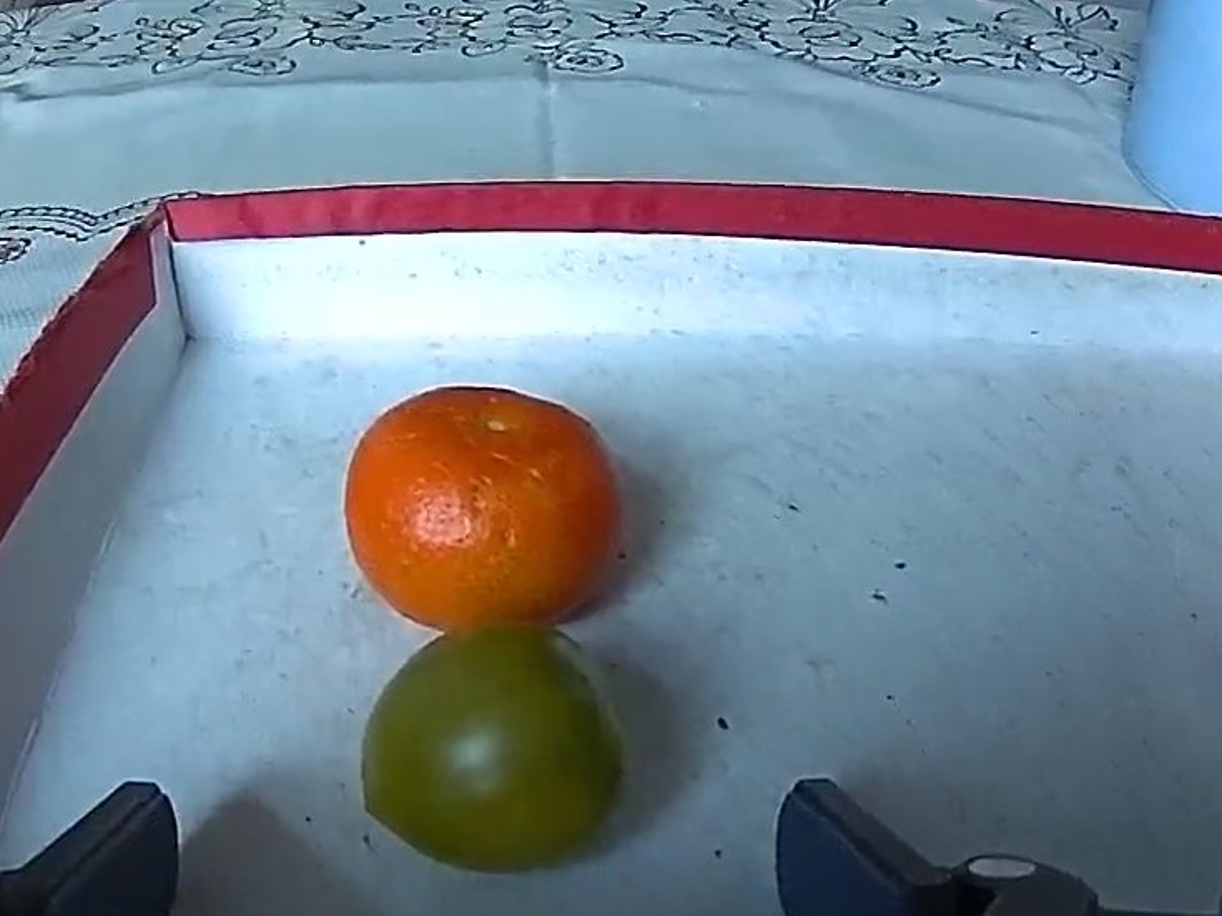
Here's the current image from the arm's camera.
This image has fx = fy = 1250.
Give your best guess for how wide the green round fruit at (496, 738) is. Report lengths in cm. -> 3.3 cm or so.
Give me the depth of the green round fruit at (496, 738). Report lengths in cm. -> About 15.0 cm from the camera.
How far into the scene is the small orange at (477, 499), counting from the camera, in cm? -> The camera is 18.5 cm from the small orange at (477, 499).
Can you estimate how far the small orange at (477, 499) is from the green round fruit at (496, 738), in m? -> My estimate is 0.045 m.
